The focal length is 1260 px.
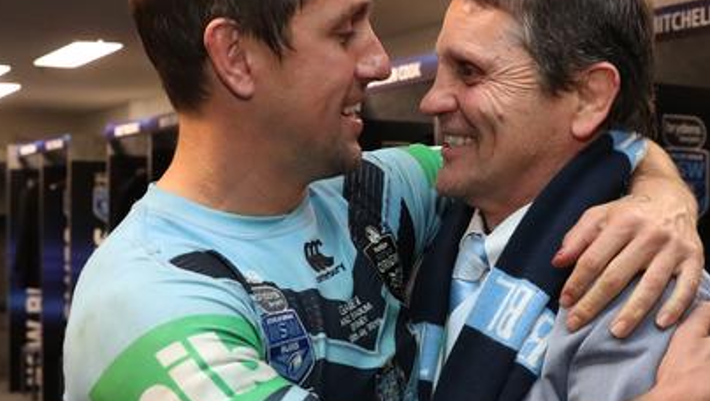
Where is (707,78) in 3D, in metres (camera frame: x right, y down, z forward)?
(1.08, -0.38, 3.83)

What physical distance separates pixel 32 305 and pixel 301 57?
10.3m

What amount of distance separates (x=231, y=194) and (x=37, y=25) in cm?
823

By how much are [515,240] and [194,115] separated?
42cm

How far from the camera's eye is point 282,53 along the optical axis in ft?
4.84

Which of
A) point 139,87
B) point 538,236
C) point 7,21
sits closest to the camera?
point 538,236

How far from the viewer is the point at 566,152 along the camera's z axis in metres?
1.59

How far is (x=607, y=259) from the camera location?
1.33m

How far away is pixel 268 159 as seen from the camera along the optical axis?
1505 millimetres

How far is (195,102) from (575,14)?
47 centimetres

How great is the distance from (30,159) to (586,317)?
10.7m

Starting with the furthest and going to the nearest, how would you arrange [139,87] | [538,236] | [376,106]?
1. [139,87]
2. [376,106]
3. [538,236]

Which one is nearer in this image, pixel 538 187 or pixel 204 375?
pixel 204 375

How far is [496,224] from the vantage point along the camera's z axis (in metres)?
1.65

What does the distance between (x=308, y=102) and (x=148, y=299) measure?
0.38 meters

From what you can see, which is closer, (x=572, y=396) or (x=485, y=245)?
(x=572, y=396)

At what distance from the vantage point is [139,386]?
46.7 inches

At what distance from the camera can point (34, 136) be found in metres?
16.4

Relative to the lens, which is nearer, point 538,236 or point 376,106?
point 538,236

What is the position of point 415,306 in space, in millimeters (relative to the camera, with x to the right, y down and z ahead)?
(76, 133, 1587)

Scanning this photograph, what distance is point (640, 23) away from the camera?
5.09ft

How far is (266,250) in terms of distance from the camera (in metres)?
1.46

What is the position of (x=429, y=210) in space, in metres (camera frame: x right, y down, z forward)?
(0.11, 0.01, 1.83)
